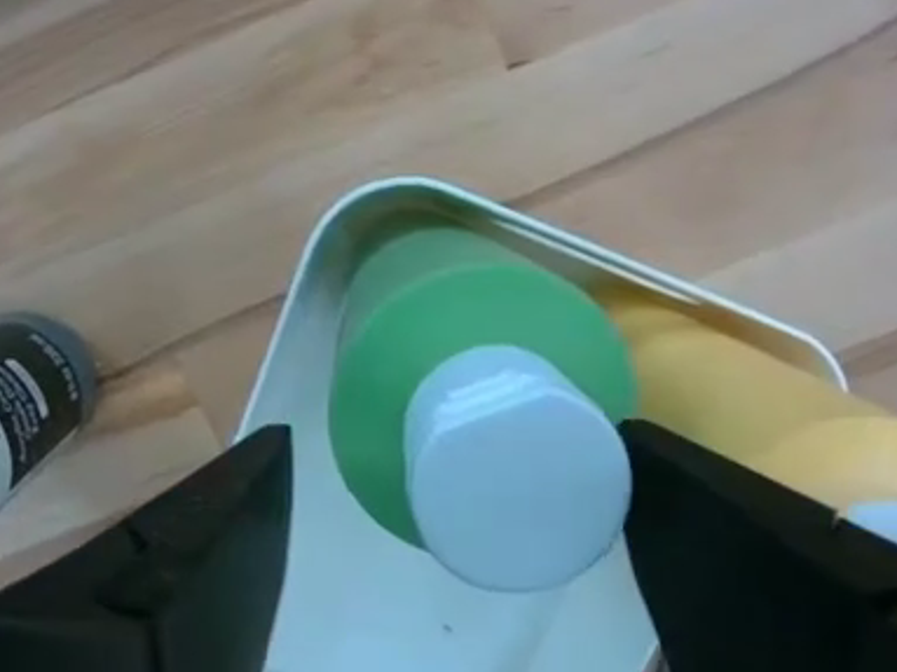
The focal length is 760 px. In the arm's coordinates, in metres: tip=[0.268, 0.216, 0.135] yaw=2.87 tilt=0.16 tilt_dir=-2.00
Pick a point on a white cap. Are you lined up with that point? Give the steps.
White cap: pixel (476, 420)
Spot straight below the gripper: (456, 454)
Gap right in the picture: about 0.000 m
Gap up in the picture: about 0.011 m
Picture right, in the arm's axes = (cos(yaw), sin(yaw)) = (cos(2.87), sin(2.87)) = (-0.963, 0.268)
Picture up, in the arm's axes = (-sin(yaw), cos(yaw)) = (-0.268, -0.963)
Move = gap right * picture right + gap up * picture up = 0.000 * (-0.963, 0.268) + 0.011 * (-0.268, -0.963) = (-0.003, -0.011) m
Target = tip + move = (0.268, 0.216) + (-0.003, -0.011) = (0.265, 0.205) m
Distance to move = sqrt((-0.003)^2 + (-0.011)^2) = 0.011 m
Lined up (within 0.02 m)? 0.011 < 0.02, so yes
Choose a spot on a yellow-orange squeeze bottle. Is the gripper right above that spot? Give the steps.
Yellow-orange squeeze bottle: pixel (804, 443)
Spot straight below the gripper: (456, 454)
Gap right in the picture: about 0.058 m
Gap up in the picture: about -0.004 m
Picture right, in the arm's axes = (cos(yaw), sin(yaw)) = (cos(2.87), sin(2.87)) = (-0.963, 0.268)
Picture up, in the arm's axes = (-sin(yaw), cos(yaw)) = (-0.268, -0.963)
Move = gap right * picture right + gap up * picture up = 0.058 * (-0.963, 0.268) + (-0.004) * (-0.268, -0.963) = (-0.055, 0.019) m
Target = tip + move = (0.268, 0.216) + (-0.055, 0.019) = (0.213, 0.235) m
Distance to move = sqrt((-0.055)^2 + 0.019^2) = 0.058 m
Lined up (within 0.02 m)? 0.058 >= 0.02, so no
